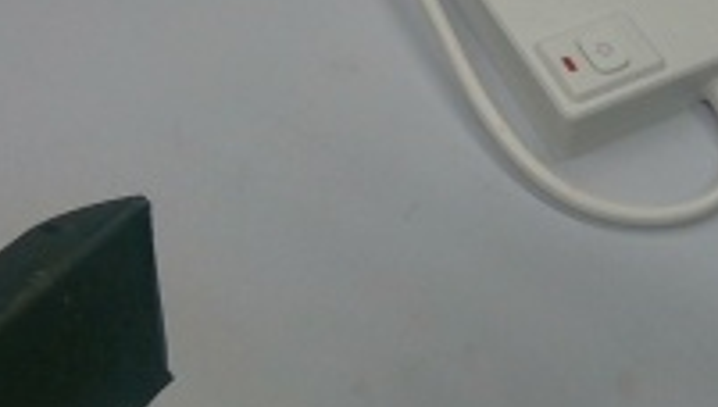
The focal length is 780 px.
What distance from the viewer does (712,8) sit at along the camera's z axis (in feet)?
0.864

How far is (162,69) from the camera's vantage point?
30.7cm

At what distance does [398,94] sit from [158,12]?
10.6 cm

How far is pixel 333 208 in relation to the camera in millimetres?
268

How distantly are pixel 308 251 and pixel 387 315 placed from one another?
0.115 feet

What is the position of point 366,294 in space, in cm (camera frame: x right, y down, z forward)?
(0.3, 2.9, 25.1)

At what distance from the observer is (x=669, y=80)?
0.828 feet

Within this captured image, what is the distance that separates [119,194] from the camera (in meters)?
0.279

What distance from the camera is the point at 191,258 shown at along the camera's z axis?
265 mm

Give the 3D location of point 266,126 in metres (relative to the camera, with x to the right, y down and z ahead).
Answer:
(-0.033, -0.028, 0.289)

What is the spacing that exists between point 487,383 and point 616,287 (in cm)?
5.2

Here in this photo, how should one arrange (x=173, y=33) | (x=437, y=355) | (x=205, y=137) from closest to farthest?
(x=437, y=355) → (x=205, y=137) → (x=173, y=33)

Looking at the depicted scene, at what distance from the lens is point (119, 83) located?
1.000 feet

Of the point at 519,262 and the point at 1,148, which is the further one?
the point at 1,148

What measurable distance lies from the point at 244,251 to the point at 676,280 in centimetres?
14.1

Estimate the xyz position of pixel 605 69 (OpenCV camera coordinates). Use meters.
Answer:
(0.083, -0.045, 0.252)

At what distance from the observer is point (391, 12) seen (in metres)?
0.311

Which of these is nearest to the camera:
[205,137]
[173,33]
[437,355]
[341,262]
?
[437,355]

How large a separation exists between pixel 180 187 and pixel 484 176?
10.5 centimetres

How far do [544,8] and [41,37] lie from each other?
0.198m

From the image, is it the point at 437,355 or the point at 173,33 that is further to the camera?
the point at 173,33

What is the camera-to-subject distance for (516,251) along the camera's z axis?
252 millimetres

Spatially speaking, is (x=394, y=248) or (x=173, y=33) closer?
(x=394, y=248)
